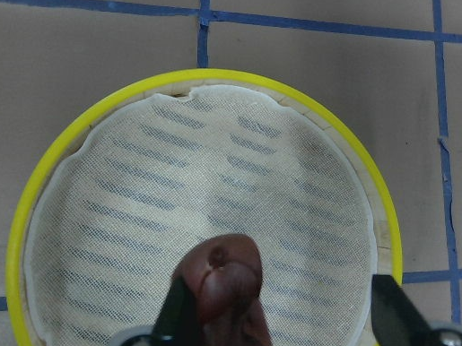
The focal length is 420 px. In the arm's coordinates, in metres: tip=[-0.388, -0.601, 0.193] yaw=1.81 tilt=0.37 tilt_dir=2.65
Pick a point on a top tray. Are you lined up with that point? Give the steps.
Top tray: at (309, 237)
Where the gripper would land: (208, 254)
Error right in the image ≈ 0.055 m
Error up in the image ≈ 0.016 m
Image right, in the arm's axes = (cos(yaw), sin(yaw)) = (cos(1.81), sin(1.81)) = (-0.237, 0.972)
Image up, in the arm's axes = (-sin(yaw), cos(yaw)) = (-0.972, -0.237)
Move = error right × image right + error up × image up = 0.055 × (-0.237, 0.972) + 0.016 × (-0.972, -0.237) = (-0.029, 0.050) m
New position = tip + move = (-0.388, -0.601) + (-0.029, 0.050) = (-0.417, -0.551) m
Length of the move = √((-0.029)² + 0.050²) = 0.058 m
Lined up (within 0.02 m)? 0.058 ≥ 0.02, so no
